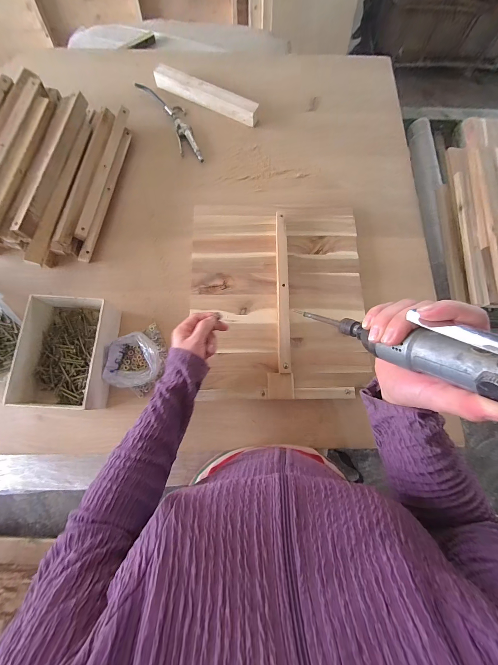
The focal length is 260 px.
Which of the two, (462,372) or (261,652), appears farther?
(462,372)

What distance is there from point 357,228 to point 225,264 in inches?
11.83

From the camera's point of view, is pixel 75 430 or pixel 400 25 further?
pixel 400 25

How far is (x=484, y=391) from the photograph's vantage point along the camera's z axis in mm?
172

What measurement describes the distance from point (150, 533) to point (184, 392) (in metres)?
0.184

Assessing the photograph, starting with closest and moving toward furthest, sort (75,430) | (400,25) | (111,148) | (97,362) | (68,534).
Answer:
(68,534), (97,362), (75,430), (111,148), (400,25)

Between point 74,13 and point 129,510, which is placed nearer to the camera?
point 129,510

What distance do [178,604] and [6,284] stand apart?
66.5 cm

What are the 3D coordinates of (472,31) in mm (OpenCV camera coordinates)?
(1264, -1696, 1487)

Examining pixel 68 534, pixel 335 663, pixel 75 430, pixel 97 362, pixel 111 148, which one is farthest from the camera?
pixel 111 148

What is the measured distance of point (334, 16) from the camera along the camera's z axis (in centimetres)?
111.9

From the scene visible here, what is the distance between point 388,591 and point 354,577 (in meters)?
0.021

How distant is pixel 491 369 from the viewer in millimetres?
168

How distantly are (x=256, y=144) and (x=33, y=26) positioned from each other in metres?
1.402

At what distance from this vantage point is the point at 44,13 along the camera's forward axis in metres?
1.137

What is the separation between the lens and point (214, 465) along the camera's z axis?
0.444 meters

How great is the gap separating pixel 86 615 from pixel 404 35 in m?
2.587

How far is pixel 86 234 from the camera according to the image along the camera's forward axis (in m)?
0.545

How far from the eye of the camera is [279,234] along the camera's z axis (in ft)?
1.785

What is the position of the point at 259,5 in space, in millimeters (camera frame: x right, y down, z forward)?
(44, -1403, 1130)

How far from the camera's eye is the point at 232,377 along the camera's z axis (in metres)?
0.503

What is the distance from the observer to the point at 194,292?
1.734 ft

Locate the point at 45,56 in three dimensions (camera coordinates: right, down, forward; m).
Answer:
(-0.580, -0.785, 0.750)
